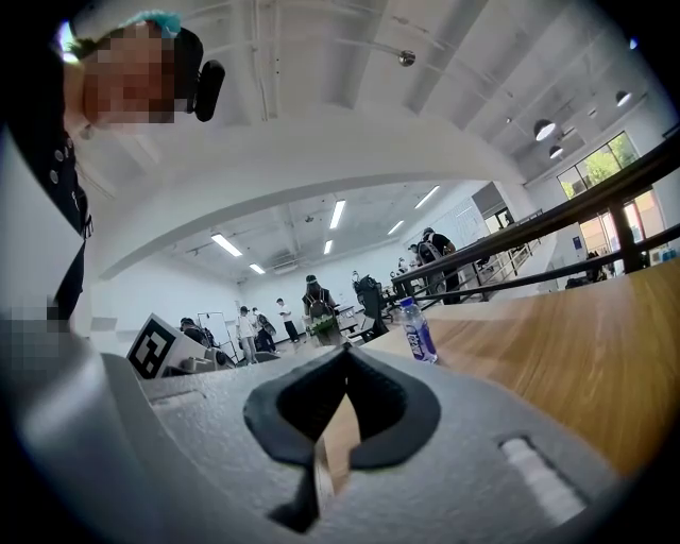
(1) Depth reading at the blue cap at <406, 302>, in centimetres?
Solution: 45 centimetres
(2) Depth reading at pixel <308, 256>, in centimetres?
Solution: 568 centimetres
(3) Depth reading at pixel <490, 303>, in centimetres?
Solution: 57 centimetres
(4) Depth reading at pixel <404, 218>, in centimetres?
Solution: 564 centimetres
(5) Depth reading at pixel <332, 244>, in centimetres?
Solution: 567 centimetres
(6) Depth reading at pixel <267, 162>, in centimetres?
Solution: 147 centimetres
(7) What's the depth of pixel <487, 334> in this frame, in centimetres?
Solution: 39 centimetres
(8) Please tell me the depth of pixel <293, 236> as seen from the camera. Measure in centimetres.
Solution: 488 centimetres
